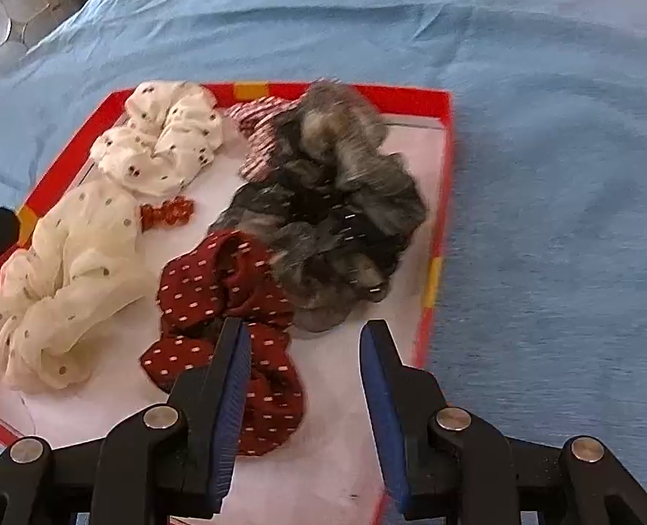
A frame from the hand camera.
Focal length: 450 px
[request] Checking: how far is the spot at [85, 208] from my camera right now? [cm] Use a full sentence.
[reply] Seen from the camera, the spot at [85, 208] lies at a depth of 23.5 cm.
[request] Checking: how far is the spot at [152, 40] from my camera right now? [cm] Use a full sentence.
[reply] Seen from the camera, the spot at [152, 40] lies at a depth of 43.1 cm.
[request] Checking: how far is the spot at [427, 255] from my camera right now? [cm] Use a full sentence.
[reply] Seen from the camera, the spot at [427, 255] lies at a depth of 21.9 cm.
[request] Checking: how far is the spot at [345, 452] from my camera right now? [cm] Use a full sentence.
[reply] Seen from the camera, the spot at [345, 452] lies at a depth of 17.6 cm.
[request] Checking: how far is the spot at [643, 265] from my camera right now? [cm] Use a full sentence.
[reply] Seen from the camera, the spot at [643, 265] lies at a depth of 19.8 cm.
[request] Checking: how far is the spot at [0, 399] from my camera right now? [cm] Use a full sentence.
[reply] Seen from the camera, the spot at [0, 399] lies at a depth of 21.0 cm.
[request] What's the distance to the spot at [168, 308] from the camera position? [cm] Use a full sentence.
[reply] The spot at [168, 308] lies at roughly 18.1 cm from the camera.
[request] In three-dimensional space, how far apart are the spot at [168, 308] and the spot at [152, 40]? [cm] Use a full sentence.
[reply] The distance from the spot at [168, 308] to the spot at [152, 40] is 38.4 cm.
